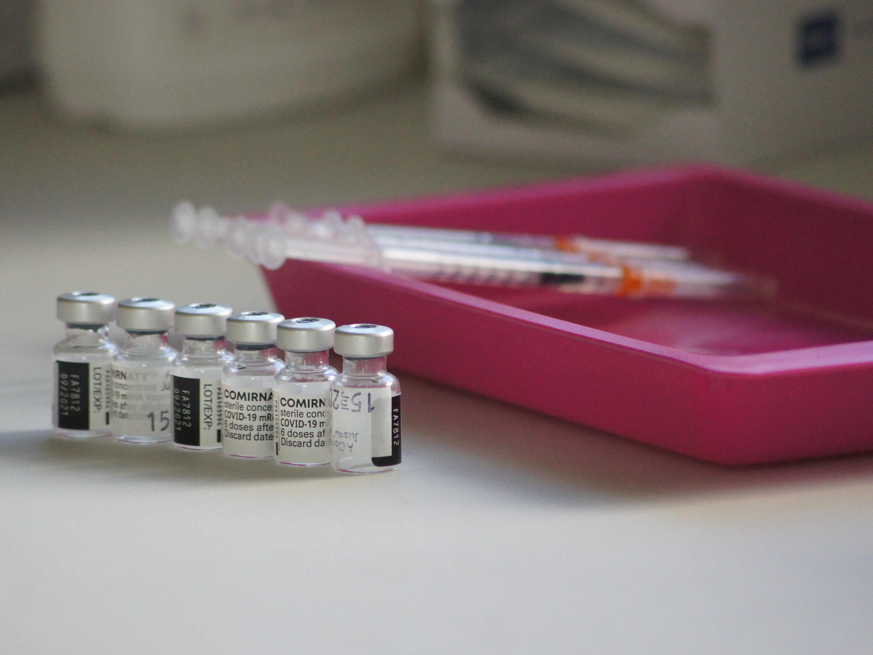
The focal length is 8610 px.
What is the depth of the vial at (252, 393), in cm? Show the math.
Opposite edges: (258, 311), (244, 457)
Real span ≈ 3.4 cm
Span in pixels = √((258 - 244)² + (457 - 311)²) = 147 px
Depth = focal length × real span / span in pixels = 8610 × 3.4 / 147 = 199.1 cm
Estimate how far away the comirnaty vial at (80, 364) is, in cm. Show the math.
Opposite edges: (85, 291), (82, 437)
Real span ≈ 3.5 cm
Span in pixels = √((85 - 82)² + (437 - 291)²) = 146 px
Depth = focal length × real span / span in pixels = 8610 × 3.5 / 146 = 206.4 cm
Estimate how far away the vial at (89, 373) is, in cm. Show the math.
Opposite edges: (86, 291), (84, 437)
Real span ≈ 3.5 cm
Span in pixels = √((86 - 84)² + (437 - 291)²) = 146 px
Depth = focal length × real span / span in pixels = 8610 × 3.5 / 146 = 206.4 cm
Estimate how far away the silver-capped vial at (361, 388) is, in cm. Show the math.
Opposite edges: (366, 323), (365, 472)
Real span ≈ 3.5 cm
Span in pixels = √((366 - 365)² + (472 - 323)²) = 149 px
Depth = focal length × real span / span in pixels = 8610 × 3.5 / 149 = 202.2 cm
